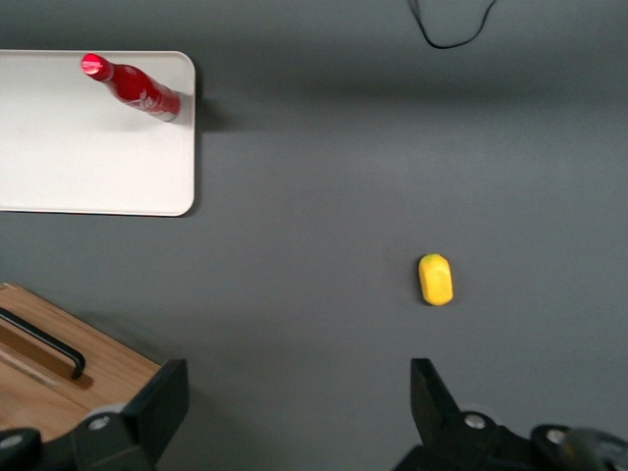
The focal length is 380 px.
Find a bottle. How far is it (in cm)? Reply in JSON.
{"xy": [125, 80], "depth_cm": 47.1}
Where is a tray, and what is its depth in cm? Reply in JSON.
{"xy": [81, 152], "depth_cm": 63.5}
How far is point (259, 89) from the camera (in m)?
0.608
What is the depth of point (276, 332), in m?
0.637
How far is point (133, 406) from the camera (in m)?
0.108
